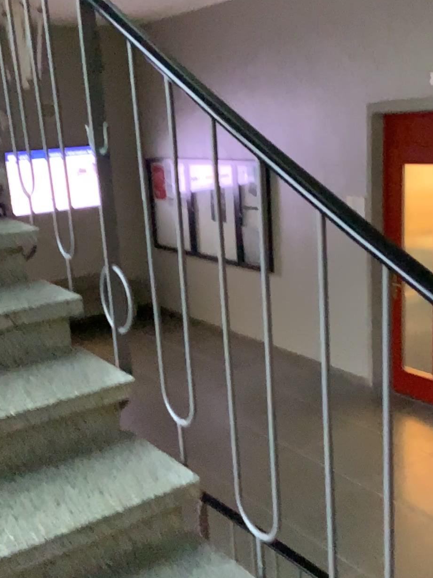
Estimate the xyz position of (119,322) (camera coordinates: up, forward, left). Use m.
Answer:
(-0.09, 1.93, 0.25)

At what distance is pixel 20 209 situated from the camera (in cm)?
209

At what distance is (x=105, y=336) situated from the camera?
84.1 inches

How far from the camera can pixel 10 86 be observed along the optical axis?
92.7 inches

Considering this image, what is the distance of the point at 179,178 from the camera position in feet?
5.13

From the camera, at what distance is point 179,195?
157cm

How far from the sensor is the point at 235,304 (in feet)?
4.90

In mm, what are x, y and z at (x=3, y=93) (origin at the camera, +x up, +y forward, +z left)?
(614, 2375, 671)

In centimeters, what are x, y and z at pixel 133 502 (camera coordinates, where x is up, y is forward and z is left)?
(-46, 159, 18)

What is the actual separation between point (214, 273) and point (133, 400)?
601 millimetres

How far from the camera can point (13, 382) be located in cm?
192

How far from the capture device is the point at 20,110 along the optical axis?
2.31 metres

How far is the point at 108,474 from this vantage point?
1738 millimetres
